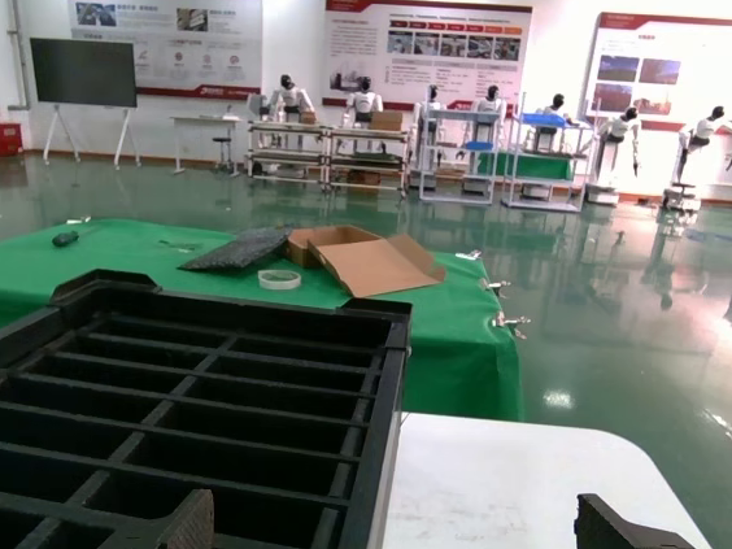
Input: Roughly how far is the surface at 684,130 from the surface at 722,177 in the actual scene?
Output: I get 38.0 in.
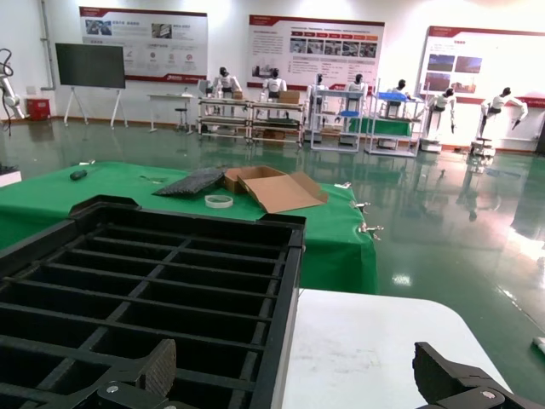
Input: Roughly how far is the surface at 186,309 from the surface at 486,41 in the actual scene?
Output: I get 305.8 in.
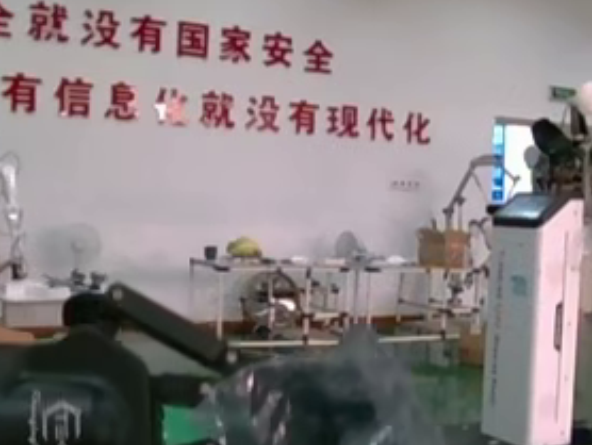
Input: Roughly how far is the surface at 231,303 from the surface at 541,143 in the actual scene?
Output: I get 165.4 in.
